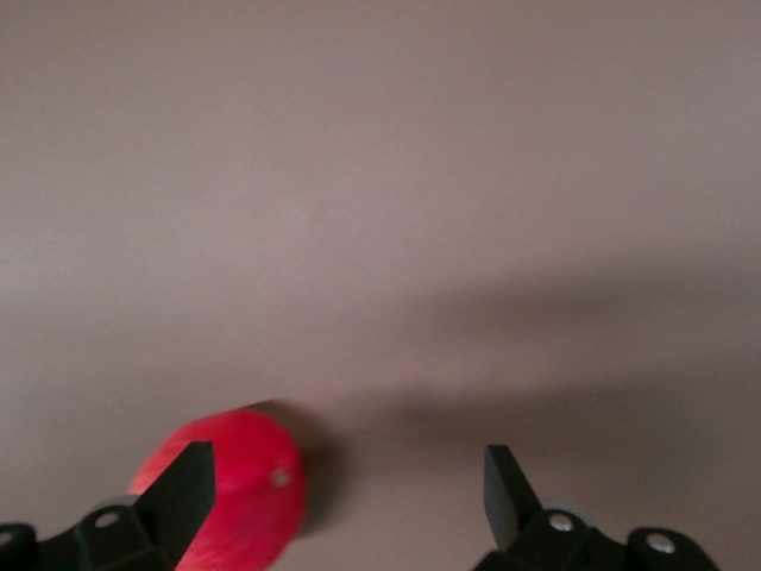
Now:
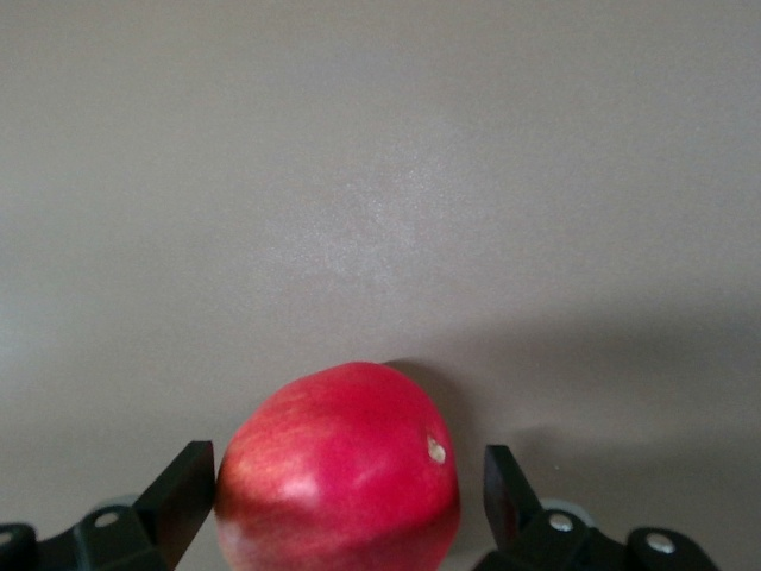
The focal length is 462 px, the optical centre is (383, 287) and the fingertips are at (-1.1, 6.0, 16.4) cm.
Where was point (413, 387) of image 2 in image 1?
[265, 427]
